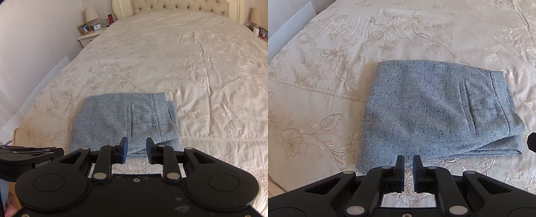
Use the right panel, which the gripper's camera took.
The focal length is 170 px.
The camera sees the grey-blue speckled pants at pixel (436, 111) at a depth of 32 centimeters.
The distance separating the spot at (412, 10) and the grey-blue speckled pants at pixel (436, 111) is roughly 44 centimeters.
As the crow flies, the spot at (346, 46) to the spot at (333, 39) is 7 centimeters.
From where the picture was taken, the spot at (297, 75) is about 43 centimeters away.
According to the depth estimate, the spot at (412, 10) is 56 centimeters from the camera.
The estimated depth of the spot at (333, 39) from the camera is 50 centimeters.
